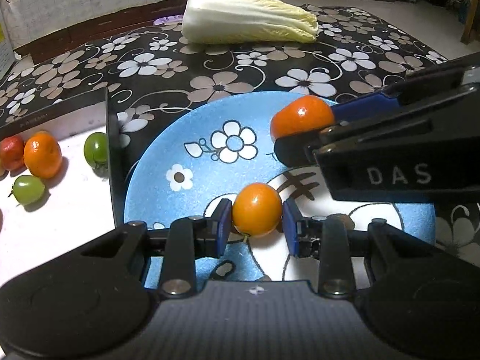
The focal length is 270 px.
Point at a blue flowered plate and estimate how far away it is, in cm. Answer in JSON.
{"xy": [156, 169], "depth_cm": 18.2}
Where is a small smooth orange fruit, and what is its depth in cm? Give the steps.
Pixel: (257, 213)
Endpoints: (257, 182), (257, 236)
Apparent span = 236 − 182 = 54 px
True span ≈ 3.1 cm
Distance from the camera = focal length × true span / apparent span = 270 × 3.1 / 54 = 15.5 cm
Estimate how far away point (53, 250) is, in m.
0.148
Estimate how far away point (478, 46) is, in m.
1.967
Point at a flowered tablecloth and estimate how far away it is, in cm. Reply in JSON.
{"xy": [221, 73], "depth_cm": 32.5}
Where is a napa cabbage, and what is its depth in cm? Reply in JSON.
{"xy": [247, 17], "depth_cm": 34.5}
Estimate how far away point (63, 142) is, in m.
0.226
